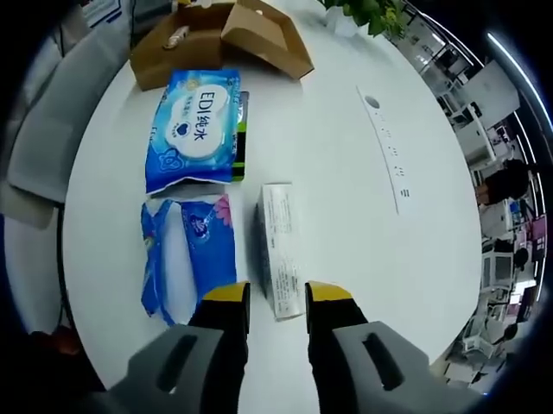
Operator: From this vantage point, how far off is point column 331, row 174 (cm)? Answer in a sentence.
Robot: The camera is 24.3 cm from point column 331, row 174.
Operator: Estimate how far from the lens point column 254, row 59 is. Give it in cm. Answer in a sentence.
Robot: It's 28.0 cm away.
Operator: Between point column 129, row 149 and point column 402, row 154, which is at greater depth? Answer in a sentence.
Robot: That's point column 402, row 154.
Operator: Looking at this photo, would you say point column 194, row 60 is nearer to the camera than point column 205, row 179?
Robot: no
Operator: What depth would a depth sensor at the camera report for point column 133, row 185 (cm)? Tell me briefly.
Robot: Close to 18.2 cm.
